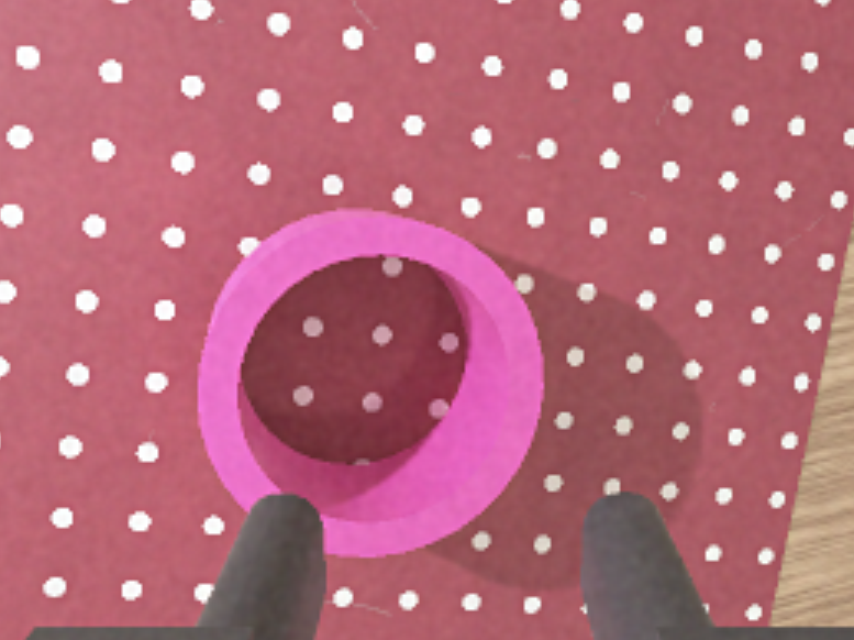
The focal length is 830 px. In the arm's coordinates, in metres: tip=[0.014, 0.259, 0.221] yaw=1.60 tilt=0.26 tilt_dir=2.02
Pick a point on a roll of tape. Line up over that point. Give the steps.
Roll of tape: at (420, 473)
Going straight down, the gripper lands at: (338, 339)
Gap right in the image: about 0.022 m
Gap up in the image: about -0.039 m
Image right, in the arm's axes = (cos(yaw), sin(yaw)) = (cos(1.60), sin(1.60)) = (-0.029, 1.000)
Image up, in the arm's axes = (-sin(yaw), cos(yaw)) = (-1.000, -0.029)
Move = gap right * image right + gap up * image up = 0.022 * (-0.029, 1.000) + (-0.039) * (-1.000, -0.029) = (0.038, 0.023) m
Goal = tip + move = (0.014, 0.259) + (0.038, 0.023) = (0.052, 0.282) m
Distance to move = sqrt(0.038^2 + 0.023^2) = 0.044 m
Lined up already (within 0.02 m)? 0.044 >= 0.02, so no
